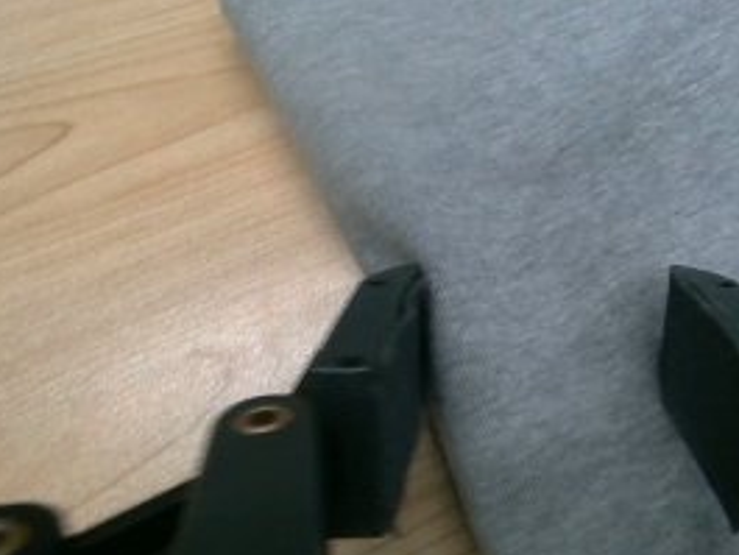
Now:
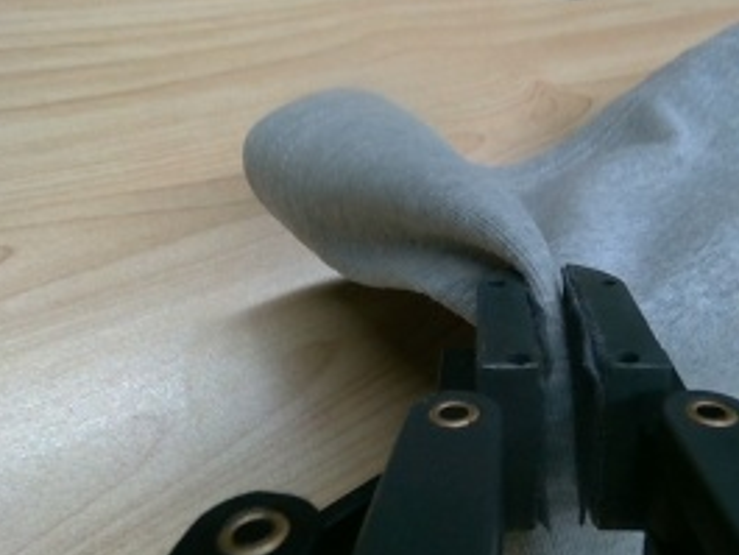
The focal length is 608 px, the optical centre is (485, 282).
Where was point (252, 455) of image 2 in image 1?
hidden
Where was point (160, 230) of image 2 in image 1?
[248, 91]
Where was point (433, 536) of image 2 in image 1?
on the gripper
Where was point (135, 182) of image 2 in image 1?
[221, 30]
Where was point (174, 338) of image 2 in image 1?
[255, 241]
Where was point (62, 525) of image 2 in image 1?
[95, 501]
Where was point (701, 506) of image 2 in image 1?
on the gripper
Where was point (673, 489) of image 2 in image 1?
on the gripper
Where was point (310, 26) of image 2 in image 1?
out of view
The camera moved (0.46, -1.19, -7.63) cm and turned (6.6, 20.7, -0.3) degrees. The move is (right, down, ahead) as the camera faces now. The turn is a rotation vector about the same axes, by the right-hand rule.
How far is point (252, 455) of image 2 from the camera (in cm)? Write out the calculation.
In image 1: hidden, so can't triangulate
Estimated depth ≈ 16.4 cm
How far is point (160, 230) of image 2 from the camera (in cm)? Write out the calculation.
In image 1: (248, 91)
Lens distortion: small
With the camera's turn undone = (248, 91) rotated by (-6.6, -20.7, 0.3) degrees = (-46, 127)
Shift in x = -46 − 160 = -206 px
Pixels from centre = -46 − 485 = -531 px
Depth = (focal length × move right − pixels from centre × move ahead) / shift = (608 × 0.46 − (-531) × (-7.63)) / (-206) = (279.68 − 4051.53) / (-206) = -3771.85 / (-206) = 18.3 cm
